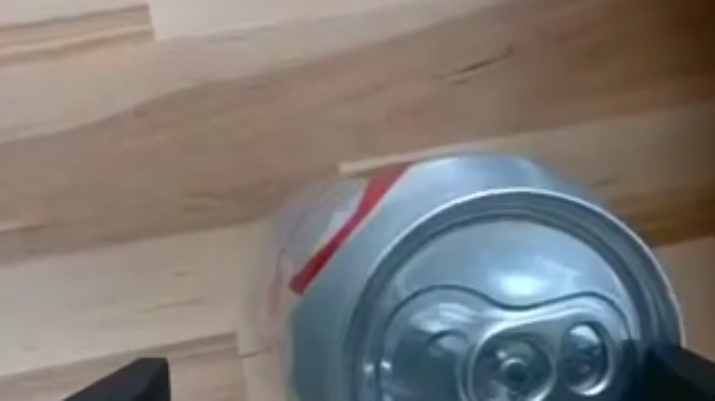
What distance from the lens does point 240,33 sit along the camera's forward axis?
0.734 feet

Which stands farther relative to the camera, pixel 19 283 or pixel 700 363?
pixel 19 283

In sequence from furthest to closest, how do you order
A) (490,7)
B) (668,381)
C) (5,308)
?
(490,7) > (5,308) > (668,381)

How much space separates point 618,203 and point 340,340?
0.170m

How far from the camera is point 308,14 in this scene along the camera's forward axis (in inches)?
8.96

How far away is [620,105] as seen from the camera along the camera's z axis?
248 mm

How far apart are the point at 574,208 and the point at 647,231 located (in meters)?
0.153

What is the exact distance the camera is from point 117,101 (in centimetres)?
21.7

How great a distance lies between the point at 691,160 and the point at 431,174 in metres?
0.173

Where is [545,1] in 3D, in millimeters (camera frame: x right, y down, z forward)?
(59, -62, 242)

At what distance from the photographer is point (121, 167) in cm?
21.7

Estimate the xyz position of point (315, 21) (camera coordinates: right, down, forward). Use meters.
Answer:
(-0.013, -0.054, 0.228)

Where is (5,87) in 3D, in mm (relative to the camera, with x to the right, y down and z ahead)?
(-102, -33, 211)

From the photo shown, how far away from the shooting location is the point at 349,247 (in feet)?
0.352

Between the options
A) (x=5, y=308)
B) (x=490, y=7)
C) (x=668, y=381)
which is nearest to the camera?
(x=668, y=381)

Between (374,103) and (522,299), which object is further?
(374,103)

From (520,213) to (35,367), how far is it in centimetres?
16.6

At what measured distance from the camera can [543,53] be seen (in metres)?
0.242

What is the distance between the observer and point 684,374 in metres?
0.096

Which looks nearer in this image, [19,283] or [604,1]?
[19,283]

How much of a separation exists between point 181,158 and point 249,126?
0.023 m

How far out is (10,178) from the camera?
0.691 ft
